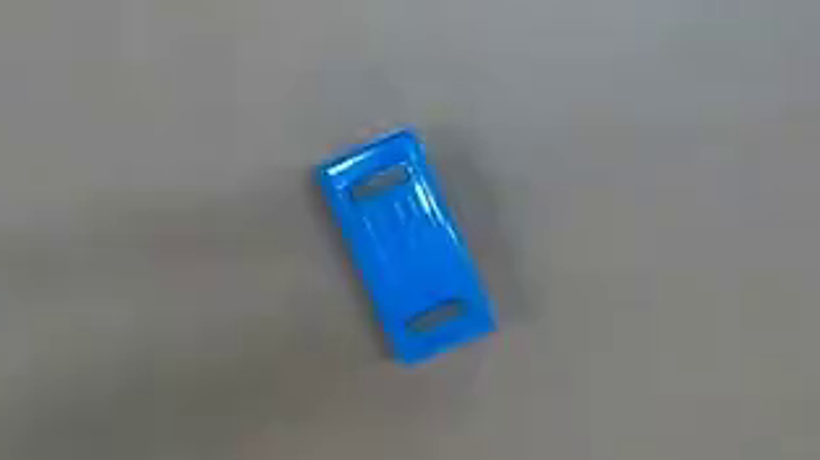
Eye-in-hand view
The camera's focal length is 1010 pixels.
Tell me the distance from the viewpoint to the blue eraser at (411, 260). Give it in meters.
That's 0.492 m.
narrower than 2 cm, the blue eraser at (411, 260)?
no
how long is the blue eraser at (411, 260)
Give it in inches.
I'd say 4.2 in.
